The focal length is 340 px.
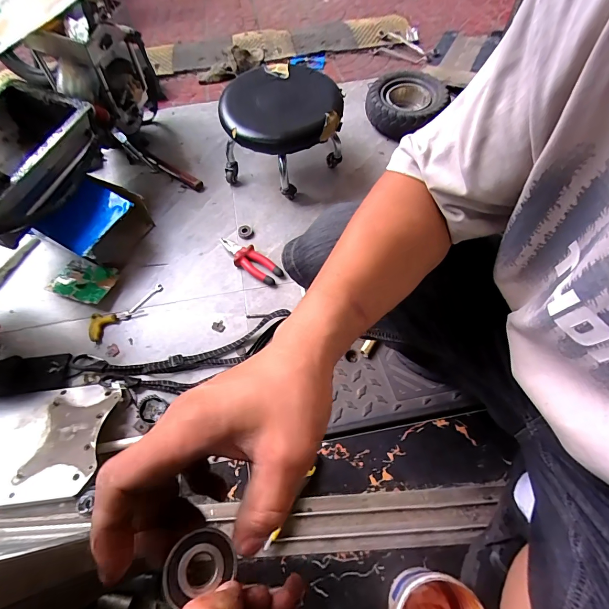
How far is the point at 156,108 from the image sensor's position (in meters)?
1.21

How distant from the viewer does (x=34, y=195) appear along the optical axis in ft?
2.52

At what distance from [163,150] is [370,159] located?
0.65m

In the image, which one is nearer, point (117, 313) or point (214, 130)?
point (117, 313)

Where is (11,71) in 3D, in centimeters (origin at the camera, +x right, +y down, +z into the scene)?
(-117.0, -92.9, 136.0)

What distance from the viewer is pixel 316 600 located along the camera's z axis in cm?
51.1

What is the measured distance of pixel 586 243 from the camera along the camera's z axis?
0.24 m

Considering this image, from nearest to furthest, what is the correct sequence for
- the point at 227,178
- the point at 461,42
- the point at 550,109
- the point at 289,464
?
1. the point at 289,464
2. the point at 550,109
3. the point at 227,178
4. the point at 461,42

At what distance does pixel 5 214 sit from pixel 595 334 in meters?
0.98

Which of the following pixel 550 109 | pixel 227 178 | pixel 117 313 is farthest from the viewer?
pixel 227 178

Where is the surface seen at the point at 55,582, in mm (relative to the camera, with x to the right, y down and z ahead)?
(-205, 229, 281)

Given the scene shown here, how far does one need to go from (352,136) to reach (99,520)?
1169mm

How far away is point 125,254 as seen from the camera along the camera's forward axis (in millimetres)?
916

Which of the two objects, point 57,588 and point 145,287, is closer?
point 57,588

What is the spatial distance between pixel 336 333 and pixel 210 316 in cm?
63.8

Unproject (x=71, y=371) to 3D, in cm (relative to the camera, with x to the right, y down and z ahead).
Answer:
(-52.3, 15.1, 76.4)

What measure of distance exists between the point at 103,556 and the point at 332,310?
182 millimetres

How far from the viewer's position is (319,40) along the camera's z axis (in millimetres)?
1462

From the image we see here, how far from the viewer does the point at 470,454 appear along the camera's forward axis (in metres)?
0.60

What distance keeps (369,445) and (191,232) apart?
2.324 ft

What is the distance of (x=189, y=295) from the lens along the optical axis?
2.800ft

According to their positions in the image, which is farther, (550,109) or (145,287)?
(145,287)

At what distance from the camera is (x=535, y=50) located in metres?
0.21
